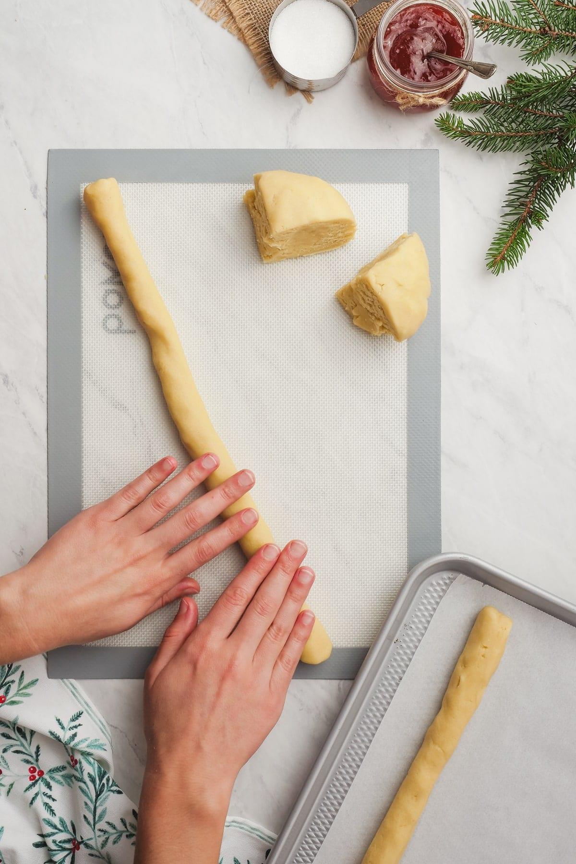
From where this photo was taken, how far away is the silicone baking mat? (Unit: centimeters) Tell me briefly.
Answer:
60.1 cm or so.
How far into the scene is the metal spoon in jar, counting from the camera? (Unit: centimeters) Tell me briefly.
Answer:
It's roughly 54.1 cm from the lens.
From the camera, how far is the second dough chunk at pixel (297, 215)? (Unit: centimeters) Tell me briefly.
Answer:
I'd estimate 54.8 cm.
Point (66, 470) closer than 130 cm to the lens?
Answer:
yes
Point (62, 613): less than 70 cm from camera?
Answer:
yes
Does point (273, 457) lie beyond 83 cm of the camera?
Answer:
no
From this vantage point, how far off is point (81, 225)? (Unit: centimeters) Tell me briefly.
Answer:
Depth: 59.9 cm.
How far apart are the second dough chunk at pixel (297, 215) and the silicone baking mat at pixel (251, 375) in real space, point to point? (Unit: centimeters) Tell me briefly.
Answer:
Looks like 12.6 cm.
